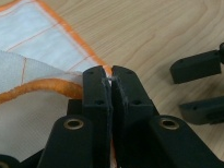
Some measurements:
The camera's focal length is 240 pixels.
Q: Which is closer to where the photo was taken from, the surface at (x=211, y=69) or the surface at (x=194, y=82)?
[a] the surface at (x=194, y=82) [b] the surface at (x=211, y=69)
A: [b] the surface at (x=211, y=69)
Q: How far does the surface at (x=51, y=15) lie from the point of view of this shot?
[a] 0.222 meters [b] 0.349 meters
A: [a] 0.222 meters
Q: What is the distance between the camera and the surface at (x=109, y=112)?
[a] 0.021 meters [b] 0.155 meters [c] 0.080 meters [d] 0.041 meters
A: [c] 0.080 meters
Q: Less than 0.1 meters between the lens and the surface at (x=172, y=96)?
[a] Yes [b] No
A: [b] No
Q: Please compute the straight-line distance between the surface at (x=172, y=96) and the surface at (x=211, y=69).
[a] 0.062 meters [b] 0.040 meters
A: [b] 0.040 meters
